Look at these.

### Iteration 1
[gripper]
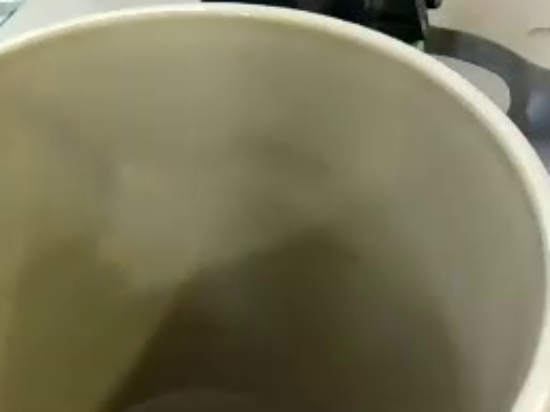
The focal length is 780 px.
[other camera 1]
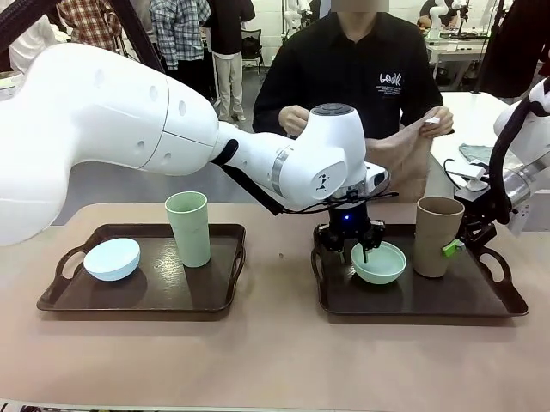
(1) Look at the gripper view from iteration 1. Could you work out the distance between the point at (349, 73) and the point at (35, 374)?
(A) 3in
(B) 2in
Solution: (A) 3in

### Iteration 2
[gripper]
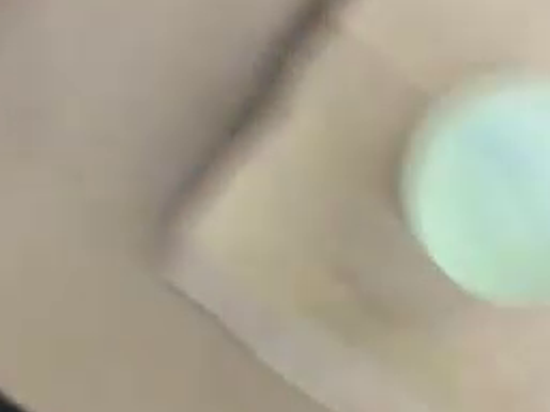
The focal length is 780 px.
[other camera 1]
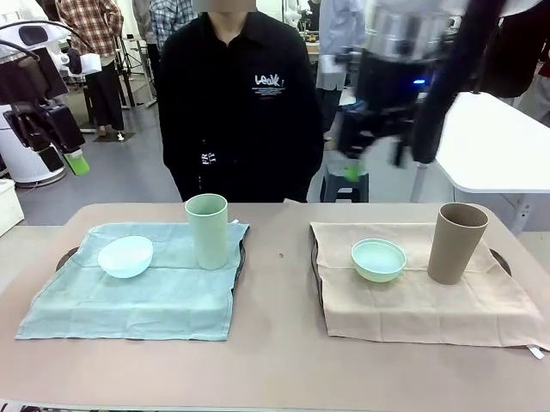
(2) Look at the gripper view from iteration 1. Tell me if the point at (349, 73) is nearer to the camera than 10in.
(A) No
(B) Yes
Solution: (B) Yes
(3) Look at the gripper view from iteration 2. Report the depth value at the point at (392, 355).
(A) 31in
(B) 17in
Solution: (B) 17in
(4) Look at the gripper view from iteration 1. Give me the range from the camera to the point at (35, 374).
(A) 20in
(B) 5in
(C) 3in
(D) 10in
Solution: (B) 5in
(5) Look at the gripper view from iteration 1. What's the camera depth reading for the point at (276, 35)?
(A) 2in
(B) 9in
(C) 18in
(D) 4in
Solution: (D) 4in
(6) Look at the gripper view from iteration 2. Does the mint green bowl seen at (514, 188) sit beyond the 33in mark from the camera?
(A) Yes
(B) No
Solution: (B) No
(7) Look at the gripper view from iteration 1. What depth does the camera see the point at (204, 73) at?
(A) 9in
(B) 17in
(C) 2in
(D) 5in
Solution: (D) 5in
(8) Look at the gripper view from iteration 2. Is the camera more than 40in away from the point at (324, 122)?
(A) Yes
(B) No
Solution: (B) No
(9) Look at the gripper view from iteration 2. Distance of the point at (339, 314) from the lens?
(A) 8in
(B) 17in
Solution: (B) 17in
